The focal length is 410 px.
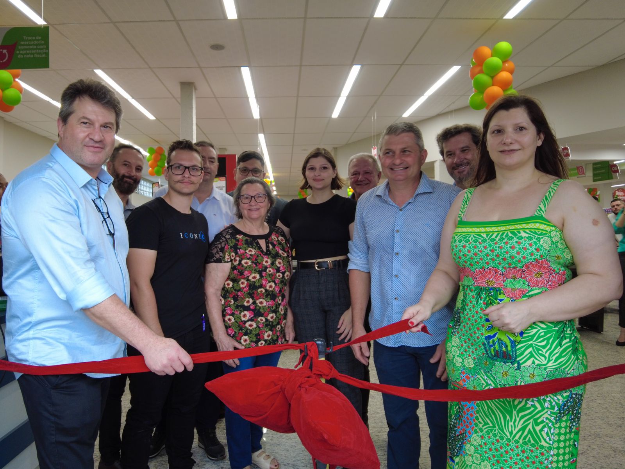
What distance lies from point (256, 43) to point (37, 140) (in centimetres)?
785

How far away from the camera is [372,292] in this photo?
80.4 inches

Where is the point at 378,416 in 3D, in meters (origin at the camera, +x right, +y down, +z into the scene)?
(0.50, 1.37, 3.07)

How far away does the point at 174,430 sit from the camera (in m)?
2.13

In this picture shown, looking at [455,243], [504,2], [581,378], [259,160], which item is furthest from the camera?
[504,2]

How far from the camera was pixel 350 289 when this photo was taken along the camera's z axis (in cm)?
216

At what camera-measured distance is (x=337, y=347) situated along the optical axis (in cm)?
145

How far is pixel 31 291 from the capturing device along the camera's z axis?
129 cm

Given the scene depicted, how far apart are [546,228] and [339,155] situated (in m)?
11.3

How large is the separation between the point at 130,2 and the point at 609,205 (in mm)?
20547

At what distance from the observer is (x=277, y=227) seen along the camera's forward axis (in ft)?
8.04

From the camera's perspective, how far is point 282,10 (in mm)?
4773

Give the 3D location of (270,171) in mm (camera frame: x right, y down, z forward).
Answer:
(-1703, -2543, 16484)

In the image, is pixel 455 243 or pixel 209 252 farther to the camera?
pixel 209 252

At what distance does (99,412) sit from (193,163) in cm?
127

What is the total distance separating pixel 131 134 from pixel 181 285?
9.71 meters

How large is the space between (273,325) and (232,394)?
3.35 feet

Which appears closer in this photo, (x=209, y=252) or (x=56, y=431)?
(x=56, y=431)

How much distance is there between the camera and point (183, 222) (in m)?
2.10

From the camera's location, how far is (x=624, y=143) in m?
8.73

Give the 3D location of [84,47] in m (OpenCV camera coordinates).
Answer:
(-3.15, -2.58, 5.62)

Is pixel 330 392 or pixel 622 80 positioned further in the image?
pixel 622 80

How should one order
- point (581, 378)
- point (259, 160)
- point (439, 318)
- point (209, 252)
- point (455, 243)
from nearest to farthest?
point (581, 378) → point (455, 243) → point (439, 318) → point (209, 252) → point (259, 160)
